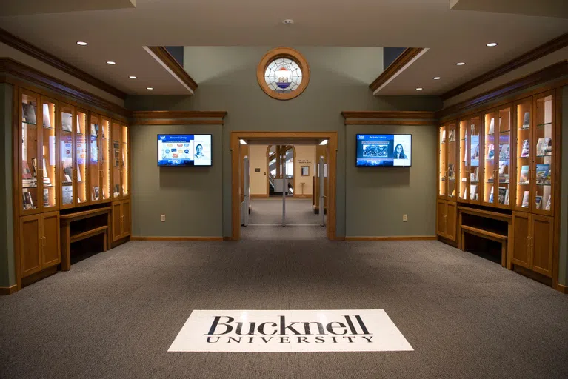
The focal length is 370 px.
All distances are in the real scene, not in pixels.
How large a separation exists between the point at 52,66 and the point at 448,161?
6.72 meters

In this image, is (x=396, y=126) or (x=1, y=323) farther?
(x=396, y=126)

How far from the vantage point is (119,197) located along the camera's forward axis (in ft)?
22.4

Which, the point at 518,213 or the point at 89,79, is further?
the point at 89,79

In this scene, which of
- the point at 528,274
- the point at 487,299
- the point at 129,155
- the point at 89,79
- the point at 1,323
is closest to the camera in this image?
the point at 1,323

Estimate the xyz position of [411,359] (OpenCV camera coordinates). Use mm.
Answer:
(926, 1236, 2658)

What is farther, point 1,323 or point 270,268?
point 270,268

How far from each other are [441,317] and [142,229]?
5865 mm

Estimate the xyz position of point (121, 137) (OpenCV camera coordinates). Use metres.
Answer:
(-3.08, -0.99, 6.94)

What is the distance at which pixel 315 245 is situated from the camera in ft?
22.7

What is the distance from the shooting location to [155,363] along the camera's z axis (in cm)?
259

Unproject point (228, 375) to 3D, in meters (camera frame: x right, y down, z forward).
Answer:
(-0.37, 1.24, 2.44)

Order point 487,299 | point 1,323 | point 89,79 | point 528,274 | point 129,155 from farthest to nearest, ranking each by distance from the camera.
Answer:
point 129,155, point 89,79, point 528,274, point 487,299, point 1,323

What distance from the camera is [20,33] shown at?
4.06 meters

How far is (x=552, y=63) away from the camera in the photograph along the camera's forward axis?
14.6 feet

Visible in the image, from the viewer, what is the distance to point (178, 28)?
402 centimetres

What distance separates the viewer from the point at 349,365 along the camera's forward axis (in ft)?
8.41

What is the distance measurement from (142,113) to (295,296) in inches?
202

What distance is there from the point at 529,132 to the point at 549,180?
2.44ft

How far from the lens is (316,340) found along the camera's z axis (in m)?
2.93

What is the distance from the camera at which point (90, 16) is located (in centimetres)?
365

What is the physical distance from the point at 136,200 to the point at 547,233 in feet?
22.4

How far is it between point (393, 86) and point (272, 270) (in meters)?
4.05
